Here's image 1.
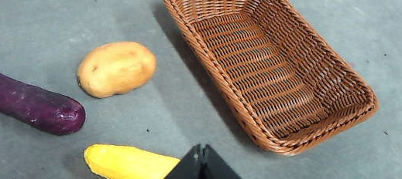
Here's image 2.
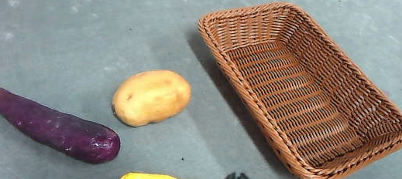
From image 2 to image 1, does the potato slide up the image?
Yes.
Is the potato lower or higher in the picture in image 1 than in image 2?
Higher.
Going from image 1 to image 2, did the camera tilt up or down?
Up.
